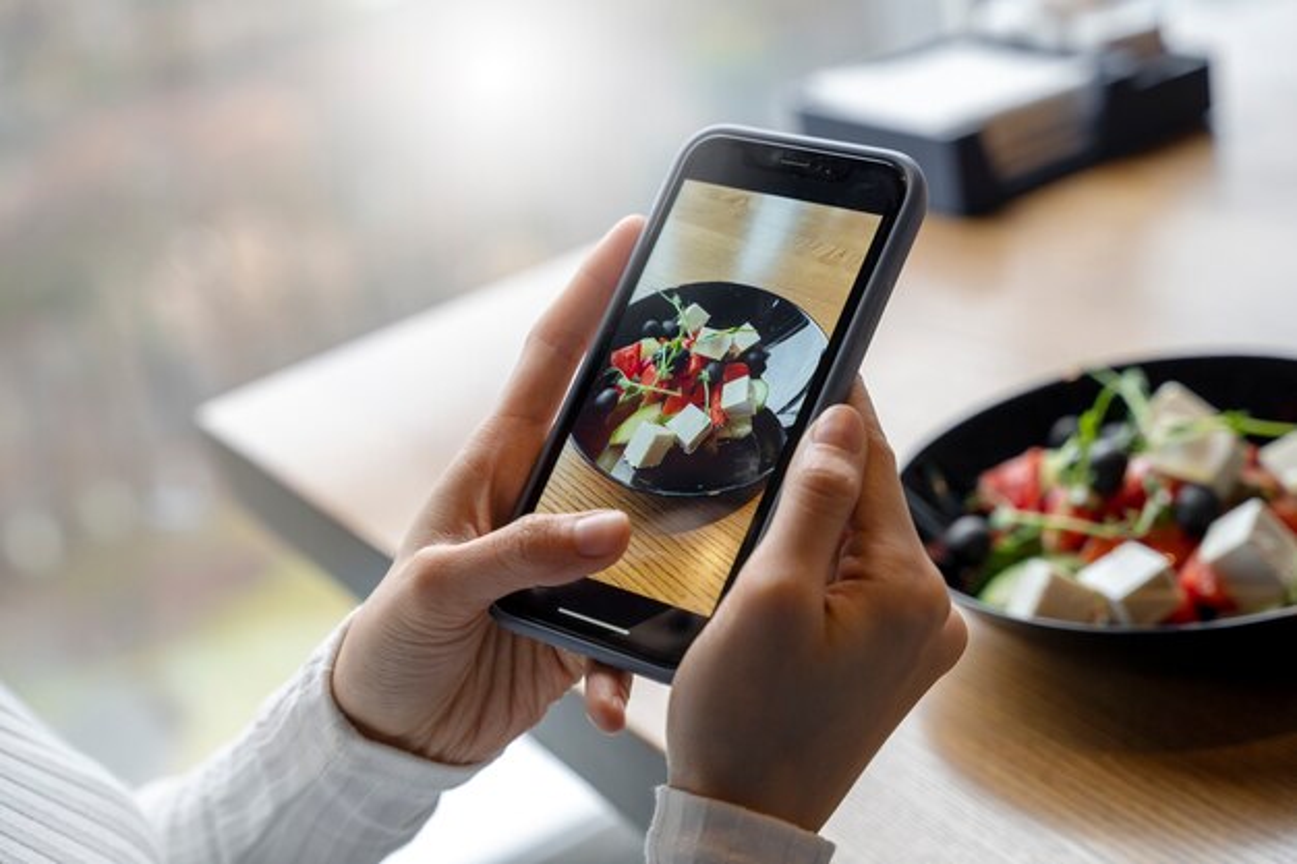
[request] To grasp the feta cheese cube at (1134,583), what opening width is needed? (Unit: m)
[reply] ~0.027 m
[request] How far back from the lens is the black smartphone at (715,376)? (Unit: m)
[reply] ~0.661 m
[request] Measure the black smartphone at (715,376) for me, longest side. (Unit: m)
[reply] ~0.149 m
